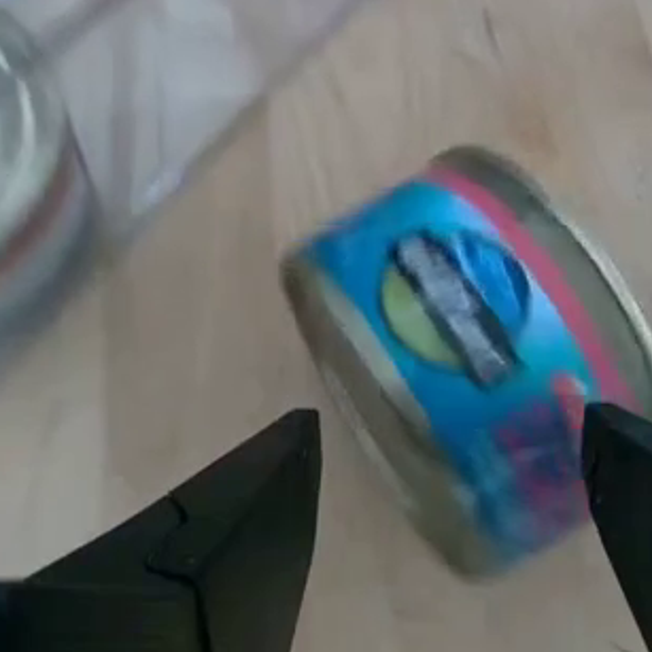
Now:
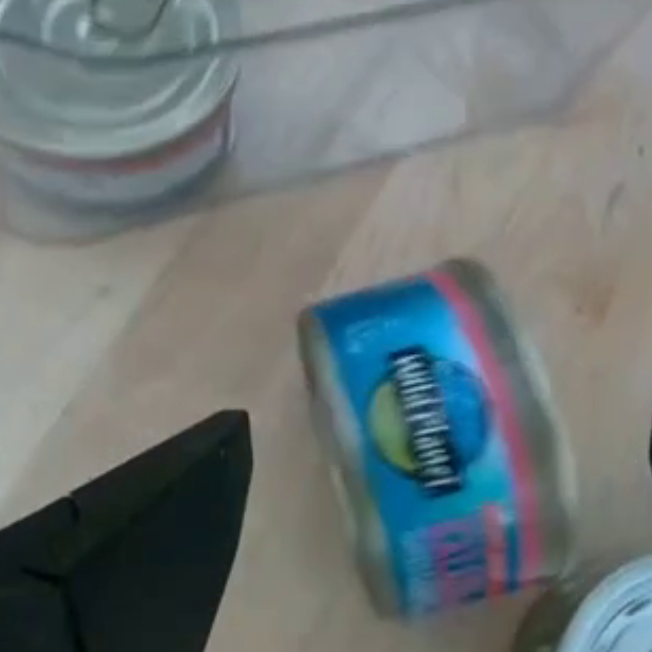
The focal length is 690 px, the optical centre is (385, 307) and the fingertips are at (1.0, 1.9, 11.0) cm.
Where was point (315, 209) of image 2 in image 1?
[216, 198]
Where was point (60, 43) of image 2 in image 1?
out of view
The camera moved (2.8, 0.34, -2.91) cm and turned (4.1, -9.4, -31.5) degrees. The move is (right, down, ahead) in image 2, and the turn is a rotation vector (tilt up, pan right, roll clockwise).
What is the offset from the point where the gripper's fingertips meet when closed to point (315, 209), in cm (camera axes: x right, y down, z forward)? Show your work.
Same point in image 1: (216, 198)
Lens distortion: small
Corrected for the turn = (216, 198) rotated by (-4.1, 9.4, 31.5) degrees = (394, 207)
Shift in x = 394 - 315 = 79 px
Pixels from centre = 394 - 385 = 9 px
Depth = (focal length * move right - pixels from centre * move ahead) / shift = (690 * 2.8 - 9 * (-2.91)) / 79 = (1932 - (-26.19)) / 79 = 1958.19 / 79 = 24.8 cm
Right of the camera = (x - centre x) * depth / focal length = (315 - 385) * 24.8 / 690 = -2.5 cm
Down from the camera = (y - centre y) * depth / focal length = (209 - 307) * 24.8 / 690 = -3.5 cm
Offset = (right, down, depth) - fingertips = (-2.5, -3.5, 24.8) - (1.0, 1.9, 11.0) = (-3.5, -5.4, 13.8) cm
Between the fingers? no
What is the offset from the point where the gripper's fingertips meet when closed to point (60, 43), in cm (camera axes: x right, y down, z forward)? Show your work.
Same point in image 1: out of view, so can't triangulate
Depth by eye ~ 19.8 cm
Right of the camera = (x - centre x) * depth / focal length = (60 - 385) * 19.8 / 690 = -9.3 cm
Down from the camera = (y - centre y) * depth / focal length = (43 - 307) * 19.8 / 690 = -7.6 cm
Offset = (right, down, depth) - fingertips = (-9.3, -7.6, 19.8) - (1.0, 1.9, 11.0) = (-10.3, -9.5, 8.8) cm
Between the fingers? no
